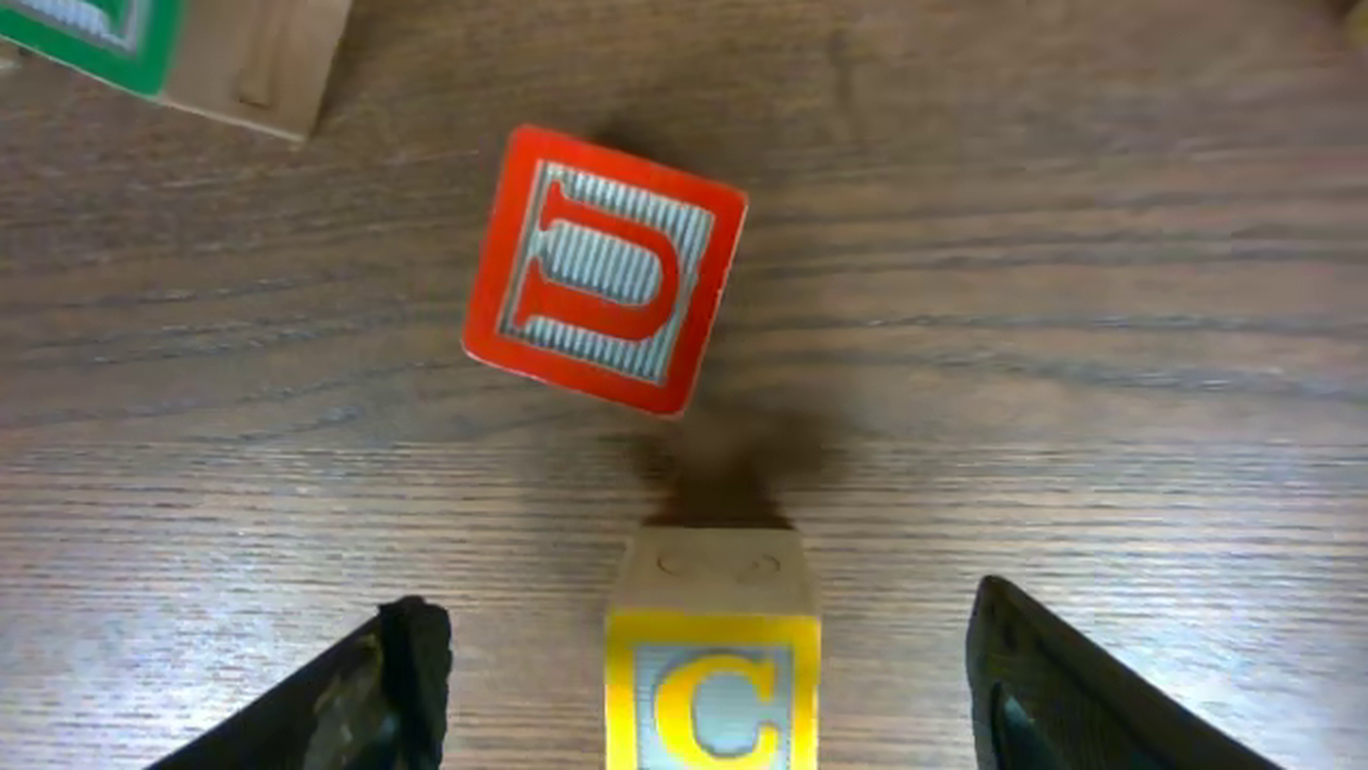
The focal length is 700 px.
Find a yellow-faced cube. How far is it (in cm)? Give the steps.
Location: (714, 627)
Endpoints: (608, 648), (819, 648)
Size in the image = 819 − 608 = 211 px
Actual size ≈ 2.9 cm
Depth = focal length × actual size ÷ size in the image = 700 × 2.9 ÷ 211 = 9.6 cm
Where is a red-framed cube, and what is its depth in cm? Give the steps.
Location: (614, 232)
Endpoints: (485, 238), (717, 307)
Size in the image = √((717 − 485)² + (307 − 238)²) = 242 px
Actual size ≈ 3.1 cm
Depth = focal length × actual size ÷ size in the image = 700 × 3.1 ÷ 242 = 9.0 cm
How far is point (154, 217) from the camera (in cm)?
12.3
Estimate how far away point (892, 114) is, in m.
0.11
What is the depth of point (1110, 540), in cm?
12.0
